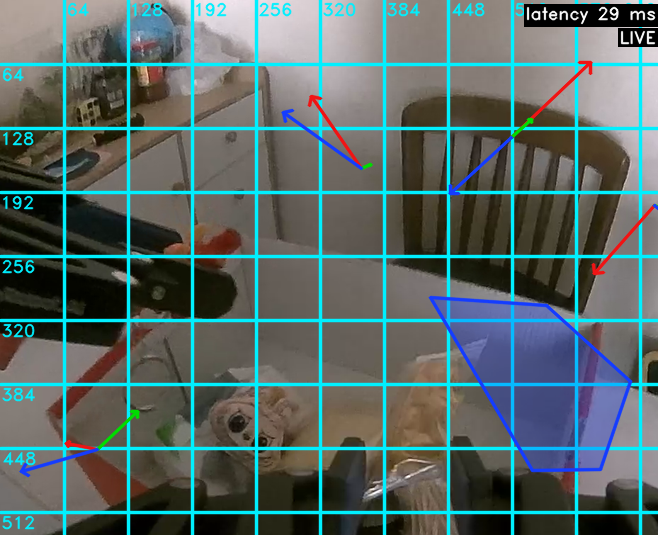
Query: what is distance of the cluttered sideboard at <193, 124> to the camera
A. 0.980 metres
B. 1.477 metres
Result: A
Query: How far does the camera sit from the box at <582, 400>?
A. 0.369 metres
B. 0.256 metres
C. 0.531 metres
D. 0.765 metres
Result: B
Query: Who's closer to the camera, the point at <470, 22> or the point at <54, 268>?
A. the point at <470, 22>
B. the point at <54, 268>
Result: B
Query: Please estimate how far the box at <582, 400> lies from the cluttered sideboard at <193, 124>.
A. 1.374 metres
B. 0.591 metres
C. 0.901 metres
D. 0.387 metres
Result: C
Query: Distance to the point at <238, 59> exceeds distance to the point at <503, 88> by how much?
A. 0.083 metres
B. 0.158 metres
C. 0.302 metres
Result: B
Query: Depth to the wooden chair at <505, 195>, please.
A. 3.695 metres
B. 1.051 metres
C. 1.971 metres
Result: B
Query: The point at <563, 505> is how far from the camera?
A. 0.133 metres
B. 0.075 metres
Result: B
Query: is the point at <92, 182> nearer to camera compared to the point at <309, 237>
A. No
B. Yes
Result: B
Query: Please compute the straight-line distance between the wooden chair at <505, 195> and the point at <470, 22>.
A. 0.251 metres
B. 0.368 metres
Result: B
